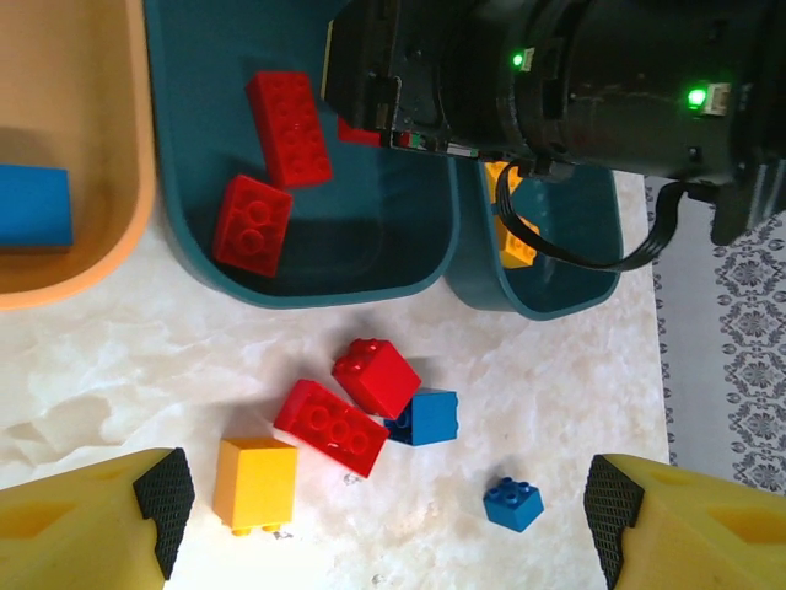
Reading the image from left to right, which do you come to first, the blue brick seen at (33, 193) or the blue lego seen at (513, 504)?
the blue brick
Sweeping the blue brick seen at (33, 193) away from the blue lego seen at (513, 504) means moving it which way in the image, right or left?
left
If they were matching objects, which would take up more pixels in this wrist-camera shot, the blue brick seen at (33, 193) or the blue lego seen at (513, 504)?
the blue brick
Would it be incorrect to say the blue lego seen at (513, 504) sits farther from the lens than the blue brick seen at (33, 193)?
no
